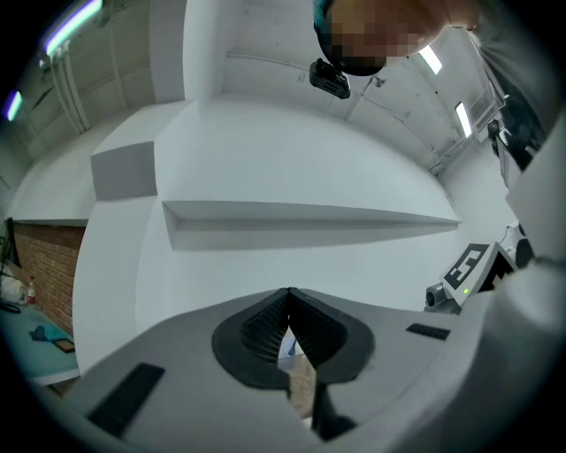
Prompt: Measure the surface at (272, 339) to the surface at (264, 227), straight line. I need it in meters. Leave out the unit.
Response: 0.582

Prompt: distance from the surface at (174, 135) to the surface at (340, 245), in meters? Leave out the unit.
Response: 0.993

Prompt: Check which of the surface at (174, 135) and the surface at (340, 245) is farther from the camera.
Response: surface at (340, 245)

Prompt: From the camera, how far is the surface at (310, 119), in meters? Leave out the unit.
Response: 1.132

